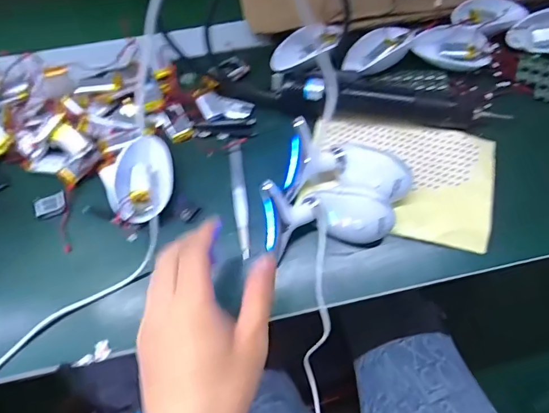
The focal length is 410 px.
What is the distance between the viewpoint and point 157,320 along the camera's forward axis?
26.7 centimetres

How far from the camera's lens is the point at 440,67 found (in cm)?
43.0

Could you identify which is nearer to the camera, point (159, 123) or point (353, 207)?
point (353, 207)

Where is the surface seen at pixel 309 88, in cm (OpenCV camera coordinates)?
(3.6, -11.8, 40.9)

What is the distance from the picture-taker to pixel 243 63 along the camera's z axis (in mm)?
460

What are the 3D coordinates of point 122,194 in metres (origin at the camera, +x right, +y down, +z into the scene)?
(-0.136, -0.011, 0.392)

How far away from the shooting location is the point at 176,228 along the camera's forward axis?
0.399 metres

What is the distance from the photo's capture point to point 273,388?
50.3cm

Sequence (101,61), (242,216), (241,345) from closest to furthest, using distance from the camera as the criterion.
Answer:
(241,345), (242,216), (101,61)

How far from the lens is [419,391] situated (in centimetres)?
47.5

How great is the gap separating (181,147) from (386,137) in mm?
213

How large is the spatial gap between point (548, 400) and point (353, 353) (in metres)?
0.721

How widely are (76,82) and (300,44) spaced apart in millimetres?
235

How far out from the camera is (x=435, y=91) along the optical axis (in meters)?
0.427

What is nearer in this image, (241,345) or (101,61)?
(241,345)

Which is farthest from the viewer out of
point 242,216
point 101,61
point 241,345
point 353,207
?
point 101,61

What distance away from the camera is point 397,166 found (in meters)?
0.364

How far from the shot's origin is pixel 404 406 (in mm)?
476

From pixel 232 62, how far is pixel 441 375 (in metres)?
0.441

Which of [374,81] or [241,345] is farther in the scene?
[374,81]

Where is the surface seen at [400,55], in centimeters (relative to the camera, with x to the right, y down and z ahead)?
(13.8, -16.4, 43.5)

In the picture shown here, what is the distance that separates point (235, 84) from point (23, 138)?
21.0cm

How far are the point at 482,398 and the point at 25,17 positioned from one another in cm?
142.3
